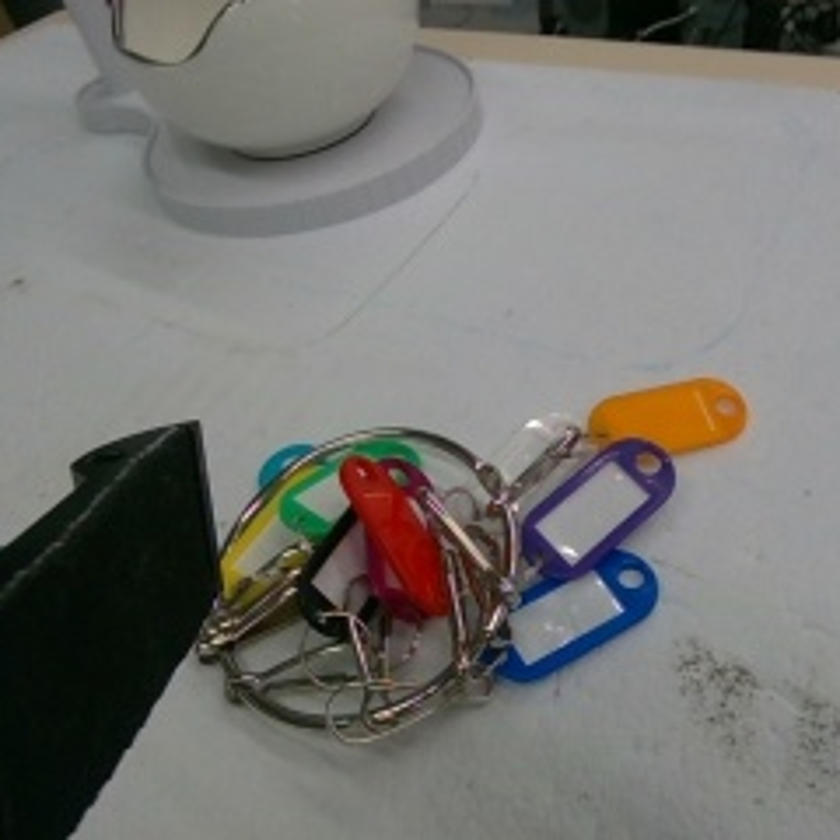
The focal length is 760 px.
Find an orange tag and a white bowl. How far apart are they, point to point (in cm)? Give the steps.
Orange tag: pixel (687, 414), depth: about 22.1 cm
White bowl: pixel (267, 75), depth: about 29.4 cm
Offset in the image plane: about 19.6 cm
Depth offset = 29.4 - 22.1 = 7.3 cm
Distance = sqrt(offset in the image plane^2 + depth offset^2) = sqrt(19.6^2 + 7.3^2) = 20.9 cm
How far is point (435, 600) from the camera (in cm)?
18.2
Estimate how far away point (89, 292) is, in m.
0.320
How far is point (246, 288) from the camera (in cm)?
30.5
